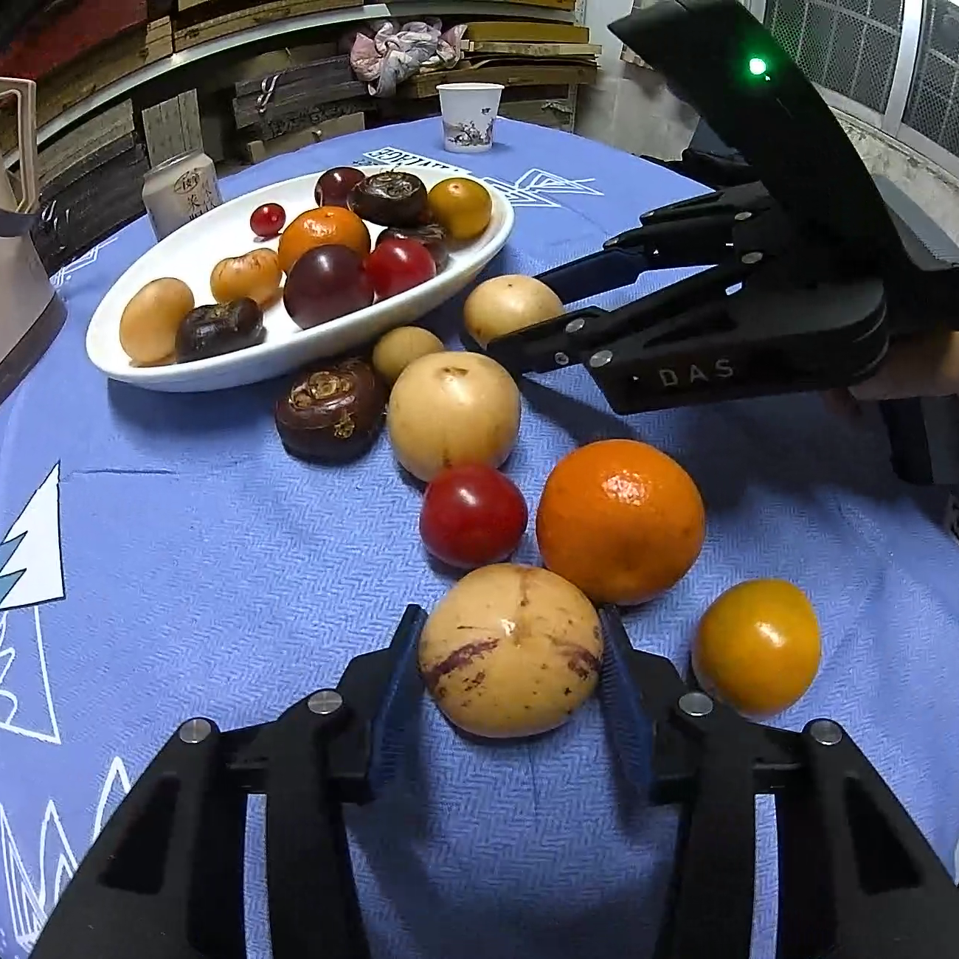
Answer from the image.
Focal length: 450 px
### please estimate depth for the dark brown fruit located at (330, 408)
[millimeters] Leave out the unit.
145

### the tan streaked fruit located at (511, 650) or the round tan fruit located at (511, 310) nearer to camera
tan streaked fruit

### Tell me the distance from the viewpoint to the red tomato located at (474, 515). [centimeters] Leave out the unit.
11.9

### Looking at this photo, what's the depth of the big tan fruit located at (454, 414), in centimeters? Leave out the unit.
13.0

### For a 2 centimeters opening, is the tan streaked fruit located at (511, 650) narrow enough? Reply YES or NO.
NO.

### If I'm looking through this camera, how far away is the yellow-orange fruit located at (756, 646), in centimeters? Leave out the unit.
9.5

